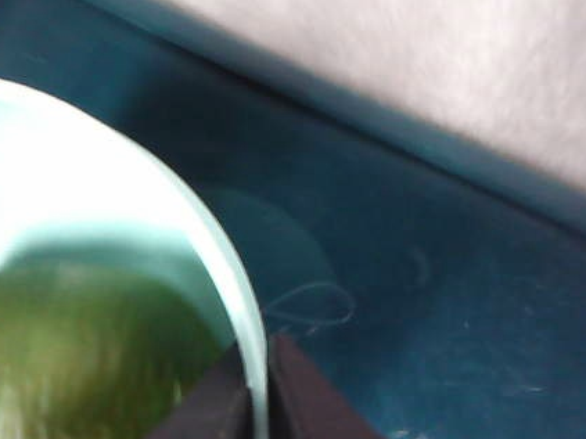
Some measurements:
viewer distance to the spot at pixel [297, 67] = 7.7 inches
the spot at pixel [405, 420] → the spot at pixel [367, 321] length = 1.2 inches
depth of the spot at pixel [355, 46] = 7.7 inches
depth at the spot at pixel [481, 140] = 7.4 inches
